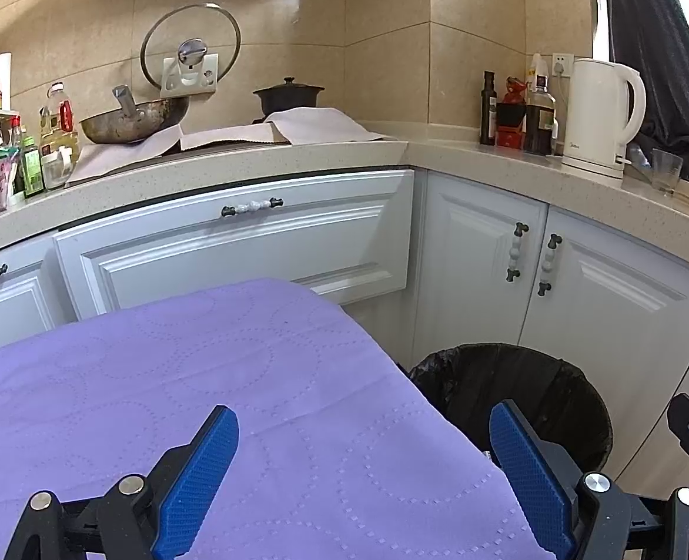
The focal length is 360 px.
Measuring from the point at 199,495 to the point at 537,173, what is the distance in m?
0.634

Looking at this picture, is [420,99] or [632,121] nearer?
[632,121]

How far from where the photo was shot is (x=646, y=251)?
0.401 metres

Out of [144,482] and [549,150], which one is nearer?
[144,482]

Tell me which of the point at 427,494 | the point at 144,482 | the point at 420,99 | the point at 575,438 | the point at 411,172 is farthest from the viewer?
the point at 420,99

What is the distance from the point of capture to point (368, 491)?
0.215 m

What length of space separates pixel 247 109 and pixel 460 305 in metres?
0.958

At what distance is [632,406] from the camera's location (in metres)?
0.446

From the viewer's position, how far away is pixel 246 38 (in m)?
1.016

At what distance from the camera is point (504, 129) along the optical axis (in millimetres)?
971

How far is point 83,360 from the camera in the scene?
1.124 feet

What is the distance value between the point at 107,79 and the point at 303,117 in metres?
0.715

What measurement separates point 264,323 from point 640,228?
53.4cm

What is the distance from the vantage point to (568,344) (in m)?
0.569

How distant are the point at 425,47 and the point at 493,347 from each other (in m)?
0.837

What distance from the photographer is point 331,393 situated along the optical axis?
307 mm

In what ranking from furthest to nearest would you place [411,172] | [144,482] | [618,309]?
[411,172] > [618,309] > [144,482]

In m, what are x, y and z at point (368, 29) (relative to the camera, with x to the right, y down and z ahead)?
(0.069, -0.880, 1.034)

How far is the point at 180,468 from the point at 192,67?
118.5cm

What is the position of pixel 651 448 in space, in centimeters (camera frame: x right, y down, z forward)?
(53.7, 28.1, 40.5)

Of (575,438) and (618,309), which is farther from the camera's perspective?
(618,309)

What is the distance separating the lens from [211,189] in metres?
0.656

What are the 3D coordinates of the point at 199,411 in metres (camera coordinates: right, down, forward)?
(-0.130, 0.113, 0.286)
